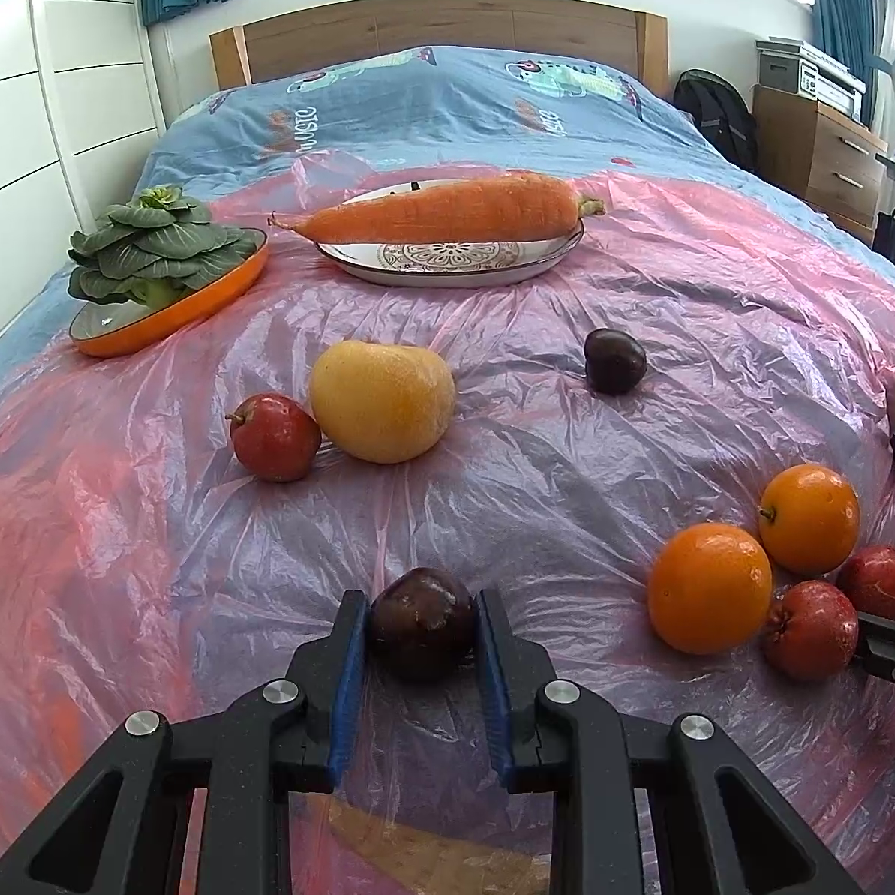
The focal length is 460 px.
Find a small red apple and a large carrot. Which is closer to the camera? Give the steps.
Small red apple: at (276, 438), depth ~ 15.4 cm
Large carrot: at (452, 205), depth ~ 25.3 cm
Compare the depths: 15.4 < 25.3
Closer to the camera: small red apple
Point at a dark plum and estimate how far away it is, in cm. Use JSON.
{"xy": [424, 623], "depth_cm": 10.4}
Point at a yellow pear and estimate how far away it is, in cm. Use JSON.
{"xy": [382, 400], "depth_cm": 15.0}
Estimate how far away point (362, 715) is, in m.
0.108
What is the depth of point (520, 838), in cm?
8.4
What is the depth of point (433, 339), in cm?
20.9
